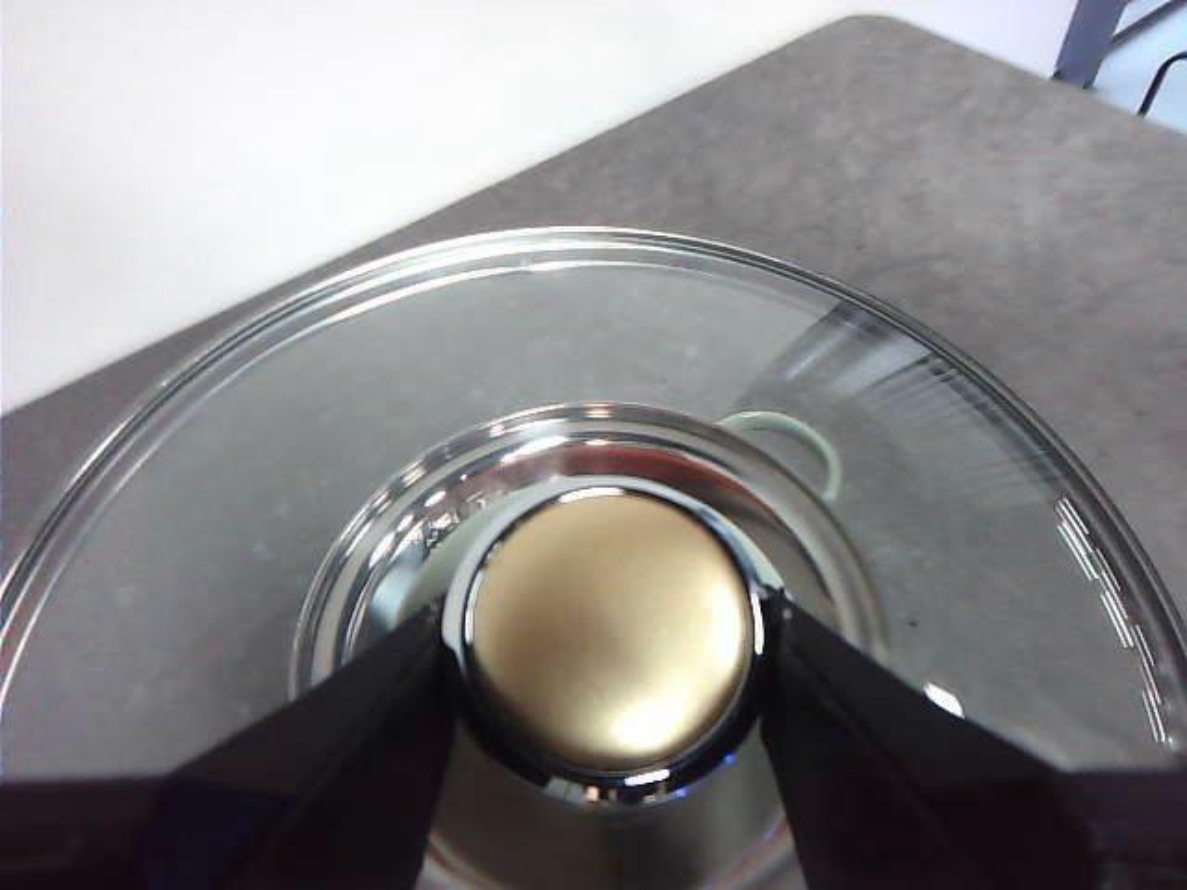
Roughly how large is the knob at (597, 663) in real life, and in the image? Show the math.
Physical size ~ 4.3 cm
Edge pixels: (561, 798), (648, 480)
Size in pixels = sqrt((648 - 561)**2 + (798 - 480)**2) = 330 px
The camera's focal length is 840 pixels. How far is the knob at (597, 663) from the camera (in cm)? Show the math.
Depth = focal length * physical size / size in pixels = 840 * 4.3 / 330 = 10.9 cm
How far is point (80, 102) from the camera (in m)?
0.53
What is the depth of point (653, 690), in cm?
10.4
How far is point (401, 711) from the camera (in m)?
0.10
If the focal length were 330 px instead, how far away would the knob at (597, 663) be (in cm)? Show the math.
Depth = focal length * physical size / size in pixels = 330 * 4.3 / 330 = 4.3 cm
